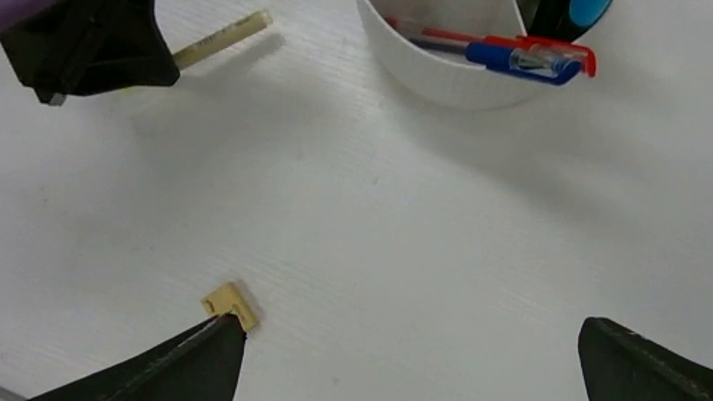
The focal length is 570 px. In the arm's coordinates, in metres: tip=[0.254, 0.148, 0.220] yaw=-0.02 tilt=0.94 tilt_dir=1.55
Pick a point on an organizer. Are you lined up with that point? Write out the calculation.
Organizer: at (449, 80)
Where the gripper would land if lowered vertically: (412, 310)
Error right in the image ≈ 0.021 m
Error up in the image ≈ 0.124 m
Image right, in the arm's axes = (cos(yaw), sin(yaw)) = (cos(-0.02), sin(-0.02)) = (1.000, -0.020)
Image up, in the arm's axes = (-sin(yaw), cos(yaw)) = (0.020, 1.000)
Move = error right × image right + error up × image up = 0.021 × (1.000, -0.020) + 0.124 × (0.020, 1.000) = (0.023, 0.124) m
Target = tip + move = (0.254, 0.148) + (0.023, 0.124) = (0.277, 0.272) m
Distance to move = √(0.023² + 0.124²) = 0.126 m
Lined up (within 0.02 m)? 0.126 ≥ 0.02, so no
